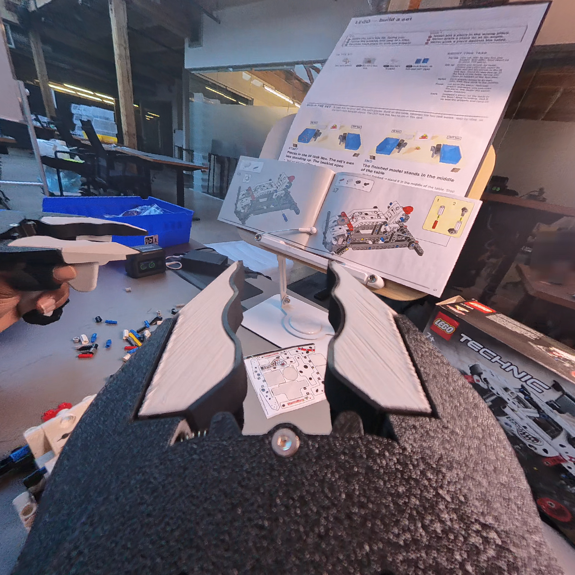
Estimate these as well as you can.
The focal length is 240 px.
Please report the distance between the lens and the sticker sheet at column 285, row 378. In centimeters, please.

It's roughly 35.1 cm from the lens.

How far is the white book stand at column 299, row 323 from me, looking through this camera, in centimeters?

The white book stand at column 299, row 323 sits about 46.8 cm away.

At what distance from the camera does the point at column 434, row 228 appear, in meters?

It's about 0.304 m away.

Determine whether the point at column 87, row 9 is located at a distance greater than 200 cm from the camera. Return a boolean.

True

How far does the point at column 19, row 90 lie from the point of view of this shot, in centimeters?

Estimated at 164.8 cm.

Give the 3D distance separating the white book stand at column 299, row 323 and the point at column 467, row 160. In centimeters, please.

Close to 34.9 cm.

